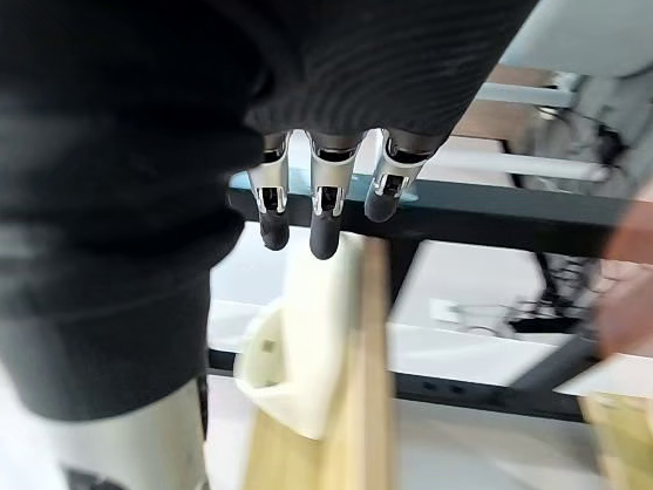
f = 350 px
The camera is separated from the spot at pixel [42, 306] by 40 mm.
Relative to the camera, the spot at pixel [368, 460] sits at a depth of 150 mm.
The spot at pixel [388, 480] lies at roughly 149 mm from the camera.
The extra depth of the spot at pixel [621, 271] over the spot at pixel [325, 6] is 173 mm.
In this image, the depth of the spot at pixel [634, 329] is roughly 212 mm.
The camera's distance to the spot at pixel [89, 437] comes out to 48 mm.
